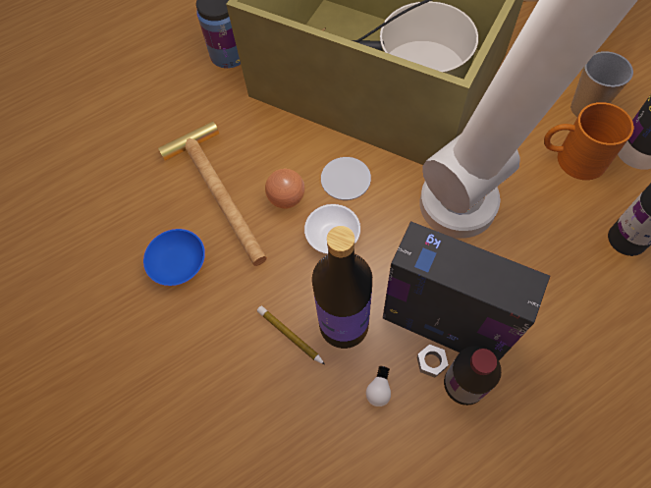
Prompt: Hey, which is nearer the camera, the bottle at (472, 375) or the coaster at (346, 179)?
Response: The bottle is closest.

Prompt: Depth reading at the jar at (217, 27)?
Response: The camera is 100.8 centimeters from the jar at (217, 27).

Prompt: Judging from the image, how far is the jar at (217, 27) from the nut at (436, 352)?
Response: I'd say 67.6 centimeters.

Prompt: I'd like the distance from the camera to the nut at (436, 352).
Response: Roughly 83.7 centimeters.

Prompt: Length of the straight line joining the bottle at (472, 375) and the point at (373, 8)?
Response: About 76.4 centimeters.

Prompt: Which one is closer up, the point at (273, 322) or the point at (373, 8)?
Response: The point at (273, 322) is nearer the lens.

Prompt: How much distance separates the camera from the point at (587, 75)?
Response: Looks like 93.6 centimeters.

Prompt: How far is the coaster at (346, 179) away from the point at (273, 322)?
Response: Estimated: 28.3 centimeters.

